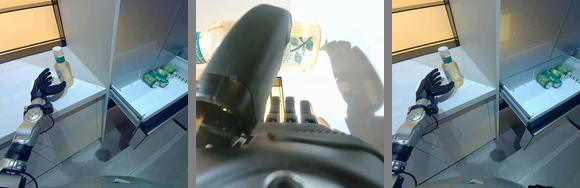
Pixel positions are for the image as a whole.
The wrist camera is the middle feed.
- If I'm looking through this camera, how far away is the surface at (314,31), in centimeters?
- Close to 15.4 centimeters.
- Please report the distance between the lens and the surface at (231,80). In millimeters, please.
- About 49 millimeters.
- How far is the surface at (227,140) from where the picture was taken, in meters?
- Roughly 0.049 meters from the viewpoint.
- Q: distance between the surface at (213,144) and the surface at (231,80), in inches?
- The distance is about 1.2 inches.
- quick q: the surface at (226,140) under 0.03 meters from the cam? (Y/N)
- N
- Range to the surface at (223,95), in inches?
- I'd estimate 1.8 inches.
